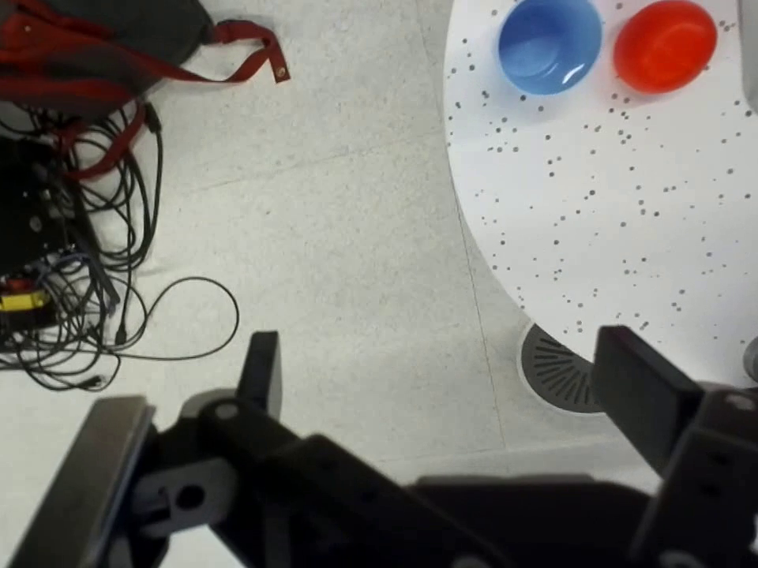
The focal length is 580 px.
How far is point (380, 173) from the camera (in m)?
0.936
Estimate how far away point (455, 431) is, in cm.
108.7
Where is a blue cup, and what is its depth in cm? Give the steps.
Pixel: (549, 36)
Edge pixels: (497, 47), (599, 47)
Span in the image = 599 - 497 = 102 px
True span ≈ 5.3 cm
Distance = focal length · true span / span in the image = 580 · 5.3 / 102 = 30.1 cm
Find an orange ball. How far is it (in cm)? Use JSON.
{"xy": [666, 44], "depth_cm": 29.7}
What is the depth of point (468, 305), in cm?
99.3
